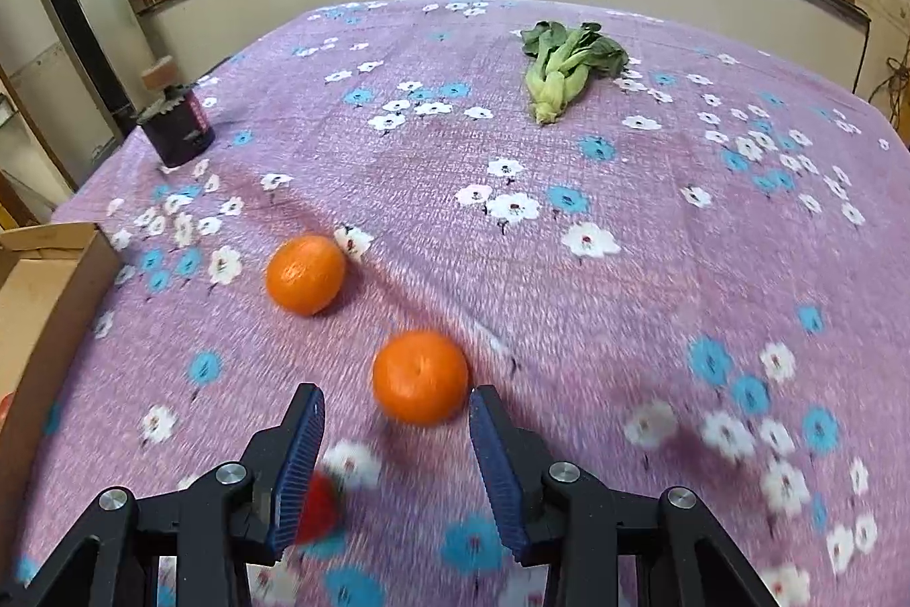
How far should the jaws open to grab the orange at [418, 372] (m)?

0.033m

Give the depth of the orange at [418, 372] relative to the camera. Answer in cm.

Somewhere near 13.4cm.

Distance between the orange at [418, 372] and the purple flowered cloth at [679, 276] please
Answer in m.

Best guess: 0.128m.

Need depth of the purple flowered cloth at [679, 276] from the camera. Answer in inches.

Depth: 6.1in.

